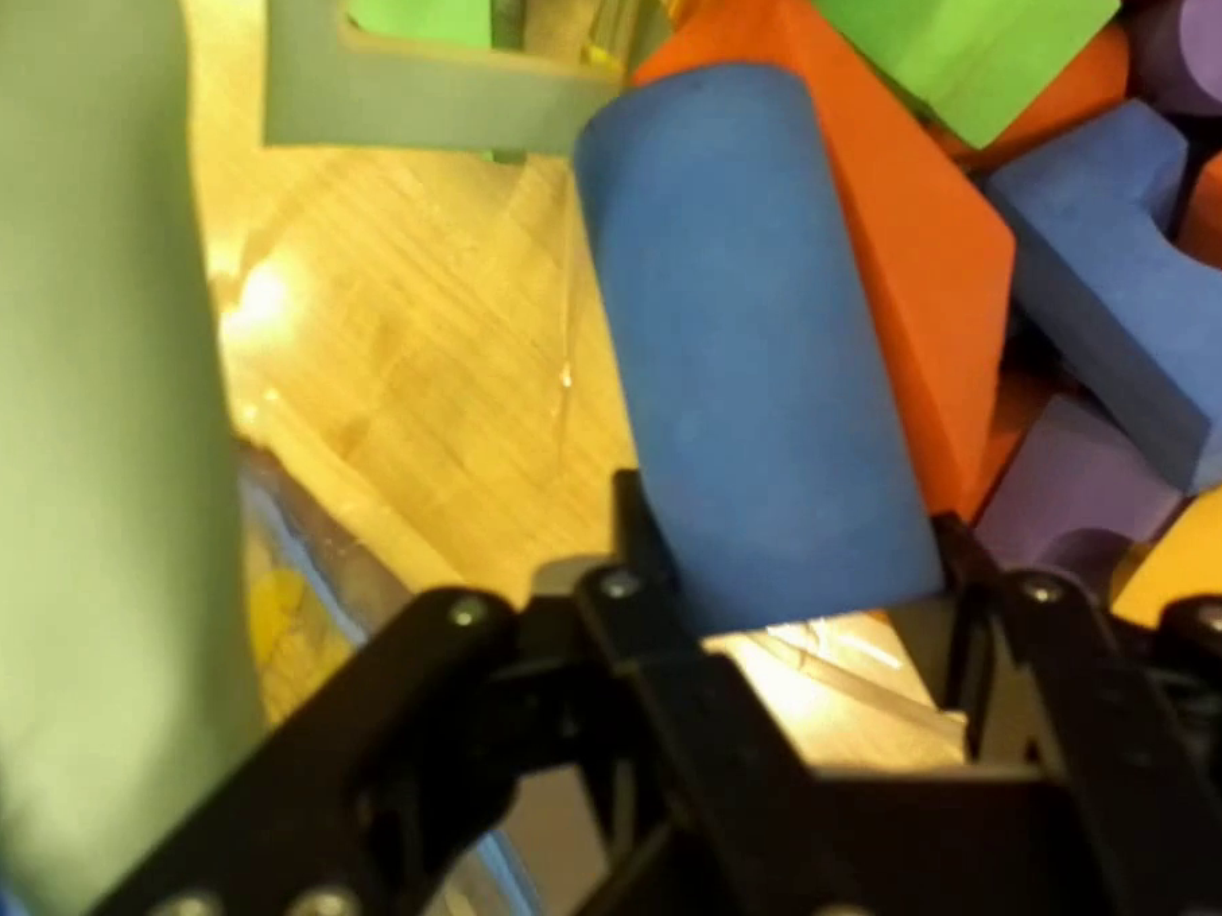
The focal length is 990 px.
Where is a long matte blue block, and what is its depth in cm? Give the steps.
Location: (760, 402)
Edges: (623, 384), (869, 316)
Apparent size = √((869 - 623)² + (384 - 316)²) = 255 px
Actual size ≈ 3.5 cm
Distance from the camera = focal length × actual size / apparent size = 990 × 3.5 / 255 = 13.6 cm
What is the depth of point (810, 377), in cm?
12.9
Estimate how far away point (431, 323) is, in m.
0.337
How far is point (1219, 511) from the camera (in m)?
0.229
